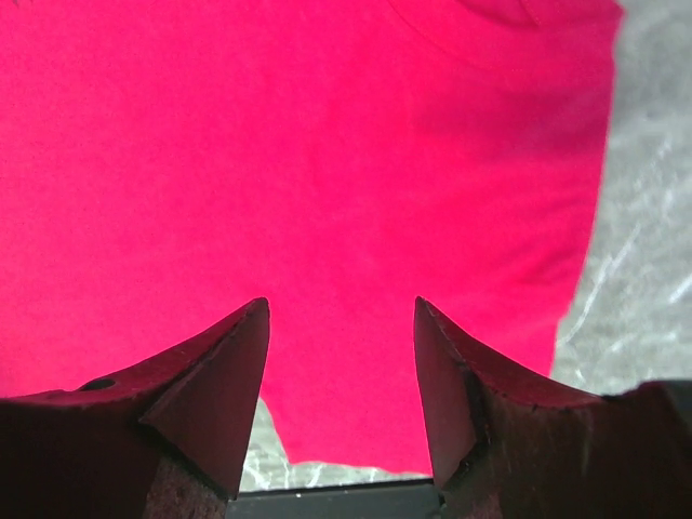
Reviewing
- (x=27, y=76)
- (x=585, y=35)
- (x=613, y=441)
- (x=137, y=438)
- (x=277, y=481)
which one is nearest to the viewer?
(x=613, y=441)

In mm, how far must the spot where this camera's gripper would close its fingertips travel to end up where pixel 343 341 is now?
137

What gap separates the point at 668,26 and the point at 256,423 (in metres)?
0.345

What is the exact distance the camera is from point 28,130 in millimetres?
230

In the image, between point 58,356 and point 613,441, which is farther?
point 58,356

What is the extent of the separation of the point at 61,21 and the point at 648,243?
32.4 cm

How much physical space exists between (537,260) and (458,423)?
0.595 feet

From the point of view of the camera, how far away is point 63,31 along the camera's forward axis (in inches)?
8.14

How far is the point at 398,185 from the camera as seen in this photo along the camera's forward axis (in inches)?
8.98

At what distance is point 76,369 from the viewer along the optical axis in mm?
316

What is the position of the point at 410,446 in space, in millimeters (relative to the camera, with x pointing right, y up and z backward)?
(42, -144, -323)

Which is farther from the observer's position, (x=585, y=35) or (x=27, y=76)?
(x=27, y=76)

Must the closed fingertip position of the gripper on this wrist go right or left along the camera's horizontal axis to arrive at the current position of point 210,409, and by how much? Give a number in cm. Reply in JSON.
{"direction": "left", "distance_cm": 2.6}

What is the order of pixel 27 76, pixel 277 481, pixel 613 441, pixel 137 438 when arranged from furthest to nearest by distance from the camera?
1. pixel 277 481
2. pixel 27 76
3. pixel 137 438
4. pixel 613 441

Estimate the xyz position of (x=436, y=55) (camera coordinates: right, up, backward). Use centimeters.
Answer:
(3.8, 9.4, -19.6)

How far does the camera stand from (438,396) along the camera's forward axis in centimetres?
10.5

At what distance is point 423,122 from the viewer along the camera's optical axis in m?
0.212

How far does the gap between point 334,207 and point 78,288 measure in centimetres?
18.3

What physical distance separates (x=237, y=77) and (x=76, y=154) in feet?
0.346

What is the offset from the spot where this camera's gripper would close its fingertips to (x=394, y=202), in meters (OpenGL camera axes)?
(0.027, 0.048, -0.084)

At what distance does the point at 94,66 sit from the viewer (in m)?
0.213

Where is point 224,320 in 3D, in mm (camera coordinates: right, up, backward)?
(-38, -18, -122)

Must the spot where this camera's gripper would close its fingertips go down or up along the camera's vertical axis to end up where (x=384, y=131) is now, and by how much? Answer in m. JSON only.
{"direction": "up", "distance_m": 0.082}

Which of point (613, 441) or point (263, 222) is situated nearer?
point (613, 441)

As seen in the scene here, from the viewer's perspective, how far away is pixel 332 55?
20.1 cm

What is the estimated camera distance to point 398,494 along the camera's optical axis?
35.0cm

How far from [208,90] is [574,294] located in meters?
0.233
